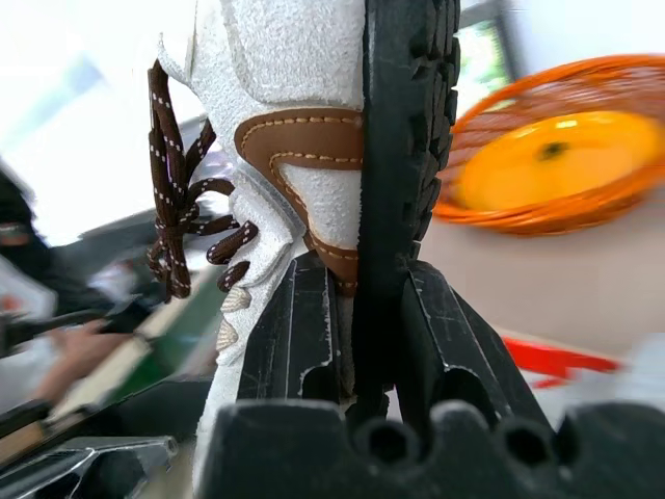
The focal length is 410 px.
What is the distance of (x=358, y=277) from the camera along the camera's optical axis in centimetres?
7.7

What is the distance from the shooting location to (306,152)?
0.238 ft

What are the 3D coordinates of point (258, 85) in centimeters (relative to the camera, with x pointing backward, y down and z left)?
(-7.4, -2.9, 1.3)

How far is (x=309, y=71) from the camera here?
68mm

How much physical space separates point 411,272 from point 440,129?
1.07 inches

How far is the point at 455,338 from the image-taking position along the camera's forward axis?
6.5 cm

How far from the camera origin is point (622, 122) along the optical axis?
384 millimetres

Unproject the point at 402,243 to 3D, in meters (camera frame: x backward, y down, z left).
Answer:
(-0.073, -0.001, -0.013)

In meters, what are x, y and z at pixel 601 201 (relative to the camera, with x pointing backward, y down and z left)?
(-0.313, -0.037, -0.209)

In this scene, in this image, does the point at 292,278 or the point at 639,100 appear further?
the point at 639,100

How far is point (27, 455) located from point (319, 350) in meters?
0.13

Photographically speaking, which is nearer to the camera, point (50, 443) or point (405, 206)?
point (405, 206)

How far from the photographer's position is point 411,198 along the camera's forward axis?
0.227 feet

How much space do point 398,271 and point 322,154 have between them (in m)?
0.03

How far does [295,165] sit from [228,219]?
57 millimetres

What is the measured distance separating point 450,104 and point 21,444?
168 millimetres

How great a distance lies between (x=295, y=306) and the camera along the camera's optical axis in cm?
6.9

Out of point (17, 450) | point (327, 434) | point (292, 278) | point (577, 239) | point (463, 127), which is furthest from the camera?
point (463, 127)

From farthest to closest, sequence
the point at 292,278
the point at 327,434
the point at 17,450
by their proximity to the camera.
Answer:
the point at 17,450
the point at 292,278
the point at 327,434

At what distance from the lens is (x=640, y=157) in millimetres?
351

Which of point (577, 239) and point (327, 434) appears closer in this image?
point (327, 434)

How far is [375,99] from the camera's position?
0.07m

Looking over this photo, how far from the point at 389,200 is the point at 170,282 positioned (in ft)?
0.31
